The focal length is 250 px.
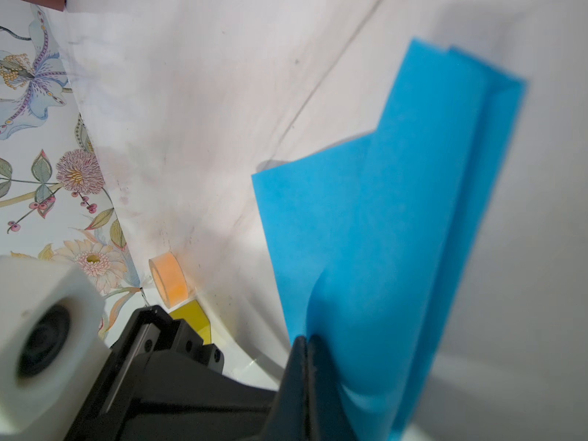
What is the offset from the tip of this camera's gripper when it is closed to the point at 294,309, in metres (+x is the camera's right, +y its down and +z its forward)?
(-0.003, -0.010, 0.012)

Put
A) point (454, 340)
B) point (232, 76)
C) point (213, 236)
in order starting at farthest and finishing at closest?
point (213, 236) > point (232, 76) > point (454, 340)

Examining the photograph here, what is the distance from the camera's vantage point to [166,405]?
0.364ft

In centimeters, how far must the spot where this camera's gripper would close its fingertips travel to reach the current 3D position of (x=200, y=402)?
5.3

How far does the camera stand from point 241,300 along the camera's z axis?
0.511ft

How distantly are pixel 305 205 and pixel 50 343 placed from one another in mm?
87

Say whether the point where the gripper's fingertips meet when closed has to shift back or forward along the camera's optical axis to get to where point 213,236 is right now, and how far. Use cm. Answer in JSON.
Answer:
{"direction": "forward", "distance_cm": 5.9}

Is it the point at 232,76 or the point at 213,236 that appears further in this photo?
the point at 213,236

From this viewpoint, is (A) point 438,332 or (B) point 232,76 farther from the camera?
(B) point 232,76

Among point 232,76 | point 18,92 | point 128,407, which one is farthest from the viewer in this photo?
point 18,92

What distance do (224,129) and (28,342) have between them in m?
0.087

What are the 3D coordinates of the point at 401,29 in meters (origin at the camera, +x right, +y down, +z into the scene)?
(0.021, -0.035, 0.045)

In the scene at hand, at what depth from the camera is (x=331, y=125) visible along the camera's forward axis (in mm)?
64

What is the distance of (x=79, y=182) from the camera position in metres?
0.550

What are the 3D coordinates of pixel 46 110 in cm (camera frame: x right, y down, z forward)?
(-49.1, -20.6, 50.4)

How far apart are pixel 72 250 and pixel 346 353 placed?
2.259ft

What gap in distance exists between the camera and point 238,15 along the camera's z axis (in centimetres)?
7.7

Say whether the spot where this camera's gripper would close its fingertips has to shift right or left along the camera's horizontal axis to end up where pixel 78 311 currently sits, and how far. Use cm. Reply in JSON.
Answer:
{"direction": "left", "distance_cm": 7.5}

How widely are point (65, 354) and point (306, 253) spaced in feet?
0.270

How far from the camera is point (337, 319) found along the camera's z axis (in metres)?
0.083

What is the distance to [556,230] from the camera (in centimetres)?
3.9

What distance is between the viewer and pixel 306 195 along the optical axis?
7.9 cm

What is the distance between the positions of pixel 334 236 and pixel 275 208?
0.092 feet

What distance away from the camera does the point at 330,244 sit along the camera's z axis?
0.078 meters

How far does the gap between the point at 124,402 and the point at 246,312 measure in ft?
0.213

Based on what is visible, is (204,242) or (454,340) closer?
(454,340)

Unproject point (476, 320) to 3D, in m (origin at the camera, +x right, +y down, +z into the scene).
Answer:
(0.041, 0.021, 0.054)
